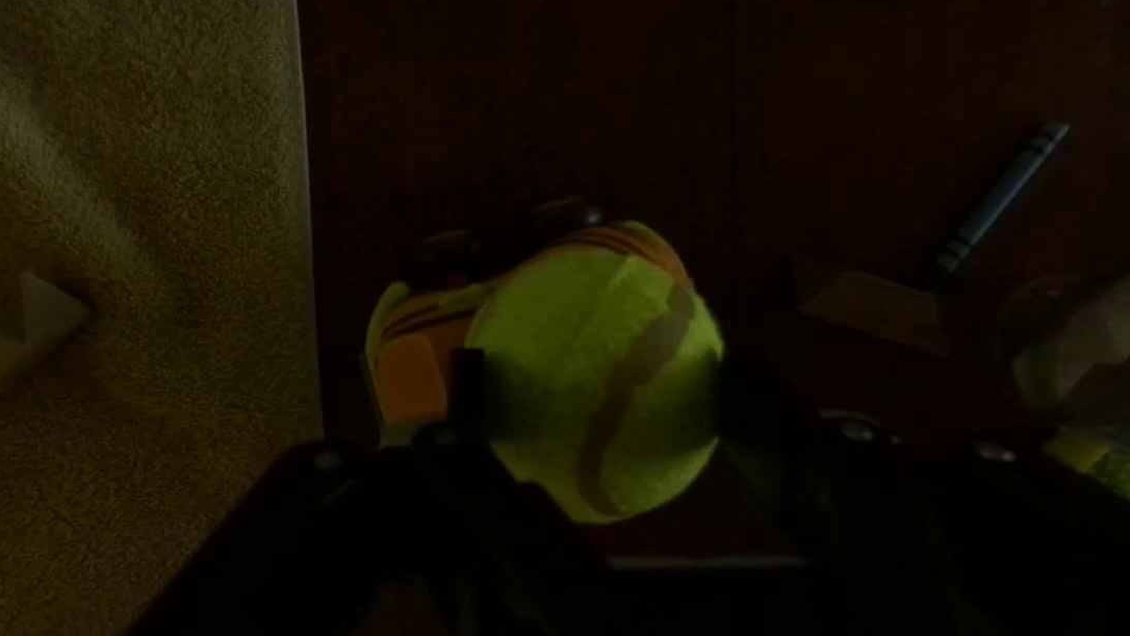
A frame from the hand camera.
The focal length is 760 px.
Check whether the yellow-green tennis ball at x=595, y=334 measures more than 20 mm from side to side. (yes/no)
Yes
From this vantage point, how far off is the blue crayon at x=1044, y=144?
The blue crayon at x=1044, y=144 sits about 30.2 cm away.
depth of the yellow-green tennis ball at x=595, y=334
Its depth is about 16.2 cm.
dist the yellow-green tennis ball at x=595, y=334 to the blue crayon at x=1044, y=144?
Approximately 25.4 cm.
